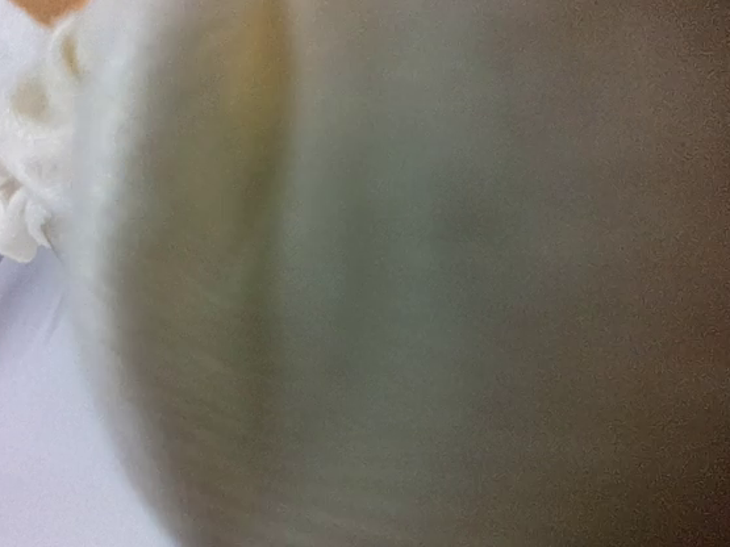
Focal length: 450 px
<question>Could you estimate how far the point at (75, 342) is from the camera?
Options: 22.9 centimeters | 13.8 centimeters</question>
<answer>22.9 centimeters</answer>
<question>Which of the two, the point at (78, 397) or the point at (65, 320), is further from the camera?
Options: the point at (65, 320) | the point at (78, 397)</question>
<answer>the point at (65, 320)</answer>
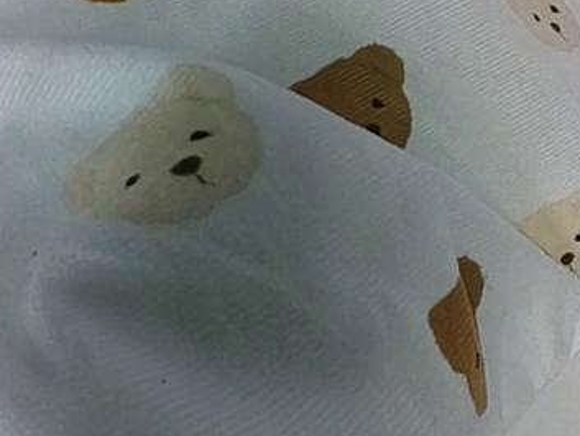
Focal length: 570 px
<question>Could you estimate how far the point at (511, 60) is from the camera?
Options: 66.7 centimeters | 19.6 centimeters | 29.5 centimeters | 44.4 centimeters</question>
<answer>19.6 centimeters</answer>
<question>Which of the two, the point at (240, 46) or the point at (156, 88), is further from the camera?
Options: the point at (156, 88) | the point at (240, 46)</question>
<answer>the point at (240, 46)</answer>
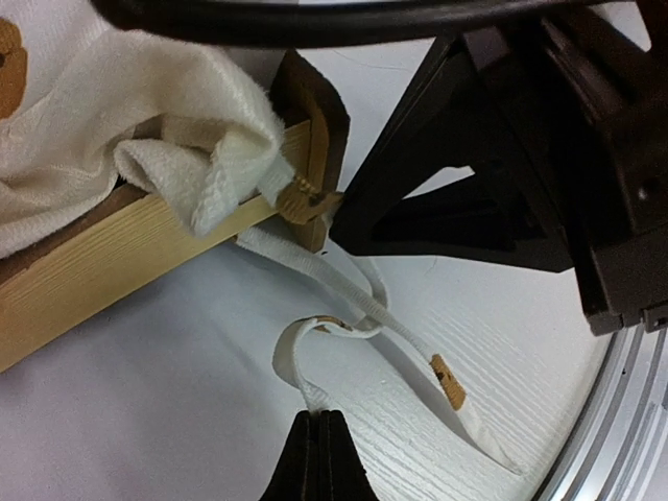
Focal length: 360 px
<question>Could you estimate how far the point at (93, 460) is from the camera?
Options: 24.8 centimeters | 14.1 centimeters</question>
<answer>14.1 centimeters</answer>
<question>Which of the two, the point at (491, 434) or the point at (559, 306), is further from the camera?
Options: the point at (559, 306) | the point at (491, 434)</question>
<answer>the point at (559, 306)</answer>
